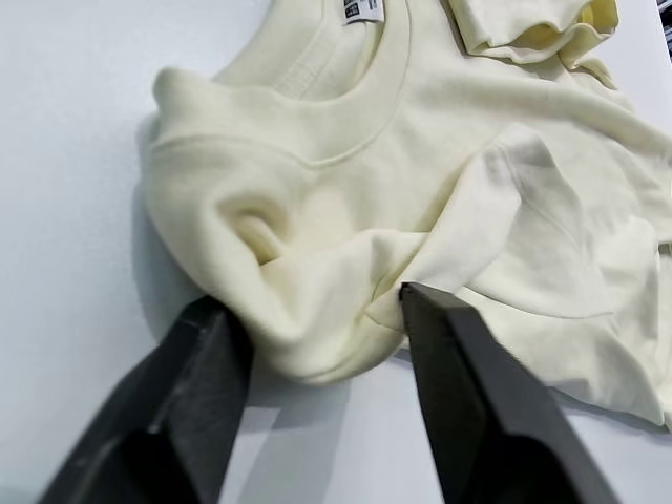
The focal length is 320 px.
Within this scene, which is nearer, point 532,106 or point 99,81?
point 99,81

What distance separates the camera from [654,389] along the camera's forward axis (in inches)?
6.70

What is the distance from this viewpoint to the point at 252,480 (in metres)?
0.092

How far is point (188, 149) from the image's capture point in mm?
72

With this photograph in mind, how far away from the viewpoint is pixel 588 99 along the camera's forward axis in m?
0.189

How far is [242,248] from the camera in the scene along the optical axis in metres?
0.073

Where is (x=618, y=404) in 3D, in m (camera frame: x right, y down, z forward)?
(0.149, 0.071, 0.165)

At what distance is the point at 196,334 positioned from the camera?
0.062m

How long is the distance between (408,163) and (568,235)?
9.5 centimetres

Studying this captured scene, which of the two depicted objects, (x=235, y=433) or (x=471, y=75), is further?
(x=471, y=75)

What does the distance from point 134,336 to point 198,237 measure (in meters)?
0.034

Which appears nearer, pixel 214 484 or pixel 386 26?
pixel 214 484

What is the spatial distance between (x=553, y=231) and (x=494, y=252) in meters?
0.050

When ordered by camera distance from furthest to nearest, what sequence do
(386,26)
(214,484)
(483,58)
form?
(483,58), (386,26), (214,484)

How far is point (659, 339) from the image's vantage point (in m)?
0.195

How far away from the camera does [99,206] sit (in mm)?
81

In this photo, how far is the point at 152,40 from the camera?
0.093 meters

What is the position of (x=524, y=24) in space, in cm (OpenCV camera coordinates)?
(10.3, -13.3, 17.2)

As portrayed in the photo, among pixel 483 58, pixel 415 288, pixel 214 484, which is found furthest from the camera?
pixel 483 58

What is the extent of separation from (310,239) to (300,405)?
2.09 inches

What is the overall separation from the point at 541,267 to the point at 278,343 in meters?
0.135

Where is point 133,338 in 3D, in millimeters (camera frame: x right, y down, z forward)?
(-51, 17, 81)

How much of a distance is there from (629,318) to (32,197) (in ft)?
0.872
